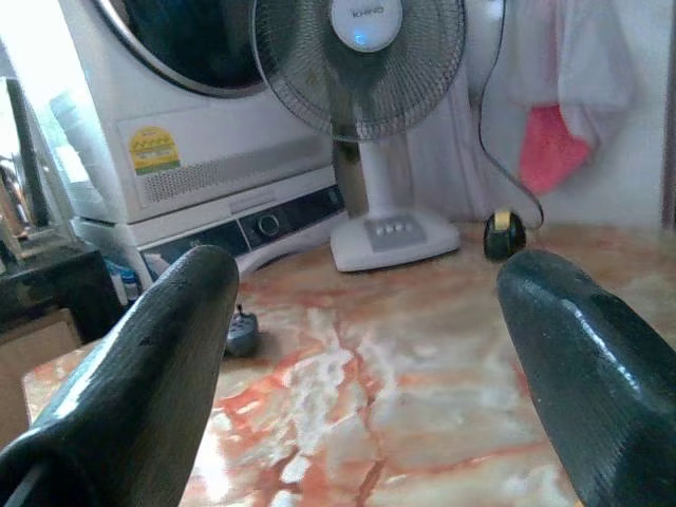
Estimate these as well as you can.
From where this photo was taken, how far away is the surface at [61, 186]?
43.6 inches
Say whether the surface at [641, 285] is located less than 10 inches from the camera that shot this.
nope
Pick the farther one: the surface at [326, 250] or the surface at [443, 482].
the surface at [326, 250]
